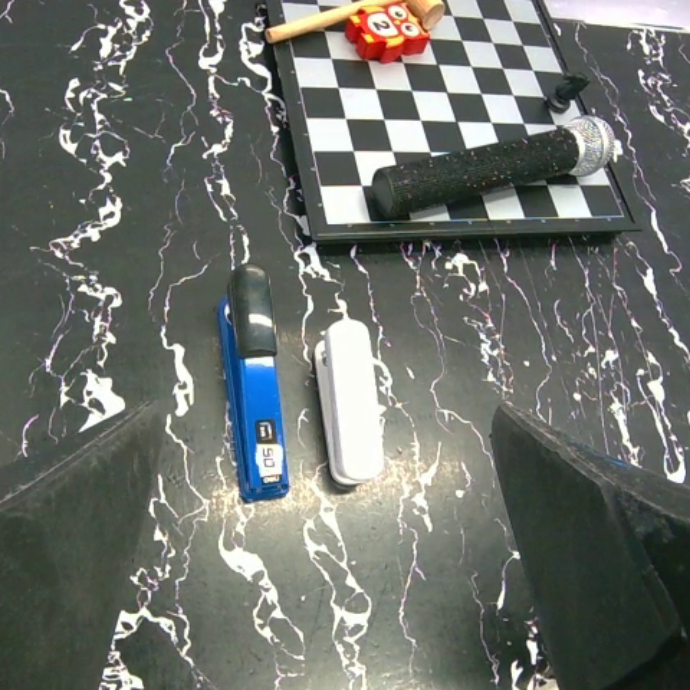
the blue stapler at (245, 312) end-to-end length - 6 in.
range to the microphone at (577, 150) - 19 in.
camera proximity the blue stapler at (245, 312) vs the chessboard at (362, 115) - The blue stapler.
